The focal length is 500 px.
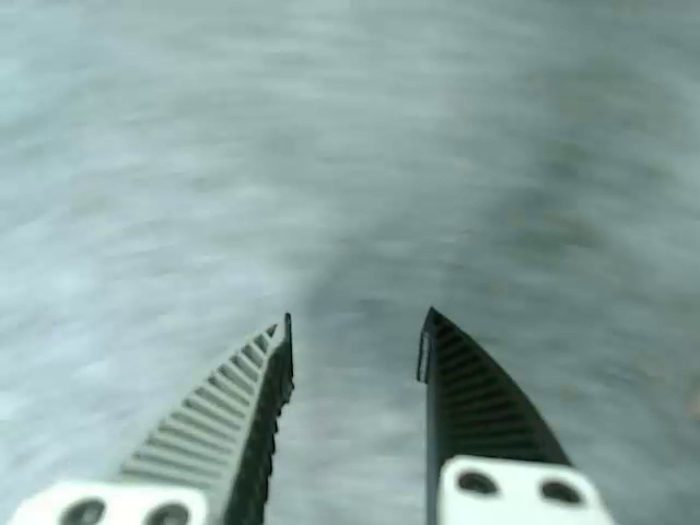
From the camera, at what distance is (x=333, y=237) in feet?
0.39

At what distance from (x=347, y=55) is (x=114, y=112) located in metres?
0.05

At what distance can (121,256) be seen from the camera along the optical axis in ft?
0.40

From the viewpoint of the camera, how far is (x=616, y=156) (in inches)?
4.29

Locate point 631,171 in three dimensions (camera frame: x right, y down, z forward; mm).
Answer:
(64, -19, 109)

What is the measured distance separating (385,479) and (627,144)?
10.0cm

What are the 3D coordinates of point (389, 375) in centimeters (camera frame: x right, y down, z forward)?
(1.3, 3.0, 12.5)

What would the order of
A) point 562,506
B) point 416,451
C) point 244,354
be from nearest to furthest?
point 562,506 → point 244,354 → point 416,451

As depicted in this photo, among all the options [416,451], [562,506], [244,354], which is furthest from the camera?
[416,451]

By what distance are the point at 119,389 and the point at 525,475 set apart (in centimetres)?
10.2

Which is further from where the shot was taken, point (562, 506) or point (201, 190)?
point (201, 190)

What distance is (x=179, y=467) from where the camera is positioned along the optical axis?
0.08 metres

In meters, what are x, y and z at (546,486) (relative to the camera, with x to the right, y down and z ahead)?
(0.030, 0.033, 0.072)

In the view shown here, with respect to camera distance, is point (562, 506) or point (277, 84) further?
point (277, 84)

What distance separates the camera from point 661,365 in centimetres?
12.0

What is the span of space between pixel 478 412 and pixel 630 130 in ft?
0.23

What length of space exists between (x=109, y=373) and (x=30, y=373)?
2.1 centimetres

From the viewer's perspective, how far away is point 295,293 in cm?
12.1

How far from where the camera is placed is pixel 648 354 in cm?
12.0

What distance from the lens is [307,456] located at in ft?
0.43

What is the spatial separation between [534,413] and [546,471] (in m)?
0.02

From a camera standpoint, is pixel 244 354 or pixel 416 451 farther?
pixel 416 451

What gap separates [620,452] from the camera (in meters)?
0.13
